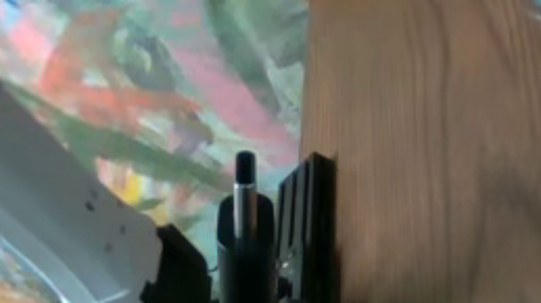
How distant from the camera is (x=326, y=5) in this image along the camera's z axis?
2.728 feet

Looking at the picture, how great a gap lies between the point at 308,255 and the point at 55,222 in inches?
8.74

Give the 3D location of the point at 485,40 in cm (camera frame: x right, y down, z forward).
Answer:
(15.6, -8.1, 50.0)

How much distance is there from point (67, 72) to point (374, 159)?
0.675 metres

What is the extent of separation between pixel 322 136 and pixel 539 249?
0.322 metres

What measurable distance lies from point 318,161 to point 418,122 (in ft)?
0.404

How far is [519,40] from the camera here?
0.465m

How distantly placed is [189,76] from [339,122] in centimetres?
46.1

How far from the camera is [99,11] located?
98.9 centimetres

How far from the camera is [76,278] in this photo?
41.4cm

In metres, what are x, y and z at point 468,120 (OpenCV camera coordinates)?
(0.136, -0.022, 0.477)

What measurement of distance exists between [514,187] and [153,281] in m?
0.230

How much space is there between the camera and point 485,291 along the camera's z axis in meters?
0.395

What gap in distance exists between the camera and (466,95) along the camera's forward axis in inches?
19.34

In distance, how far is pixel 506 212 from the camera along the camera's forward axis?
406 millimetres

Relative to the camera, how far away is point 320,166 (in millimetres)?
625

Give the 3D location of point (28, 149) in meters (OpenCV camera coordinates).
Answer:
(-0.144, -0.001, 0.395)

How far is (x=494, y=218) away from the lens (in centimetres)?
41.2
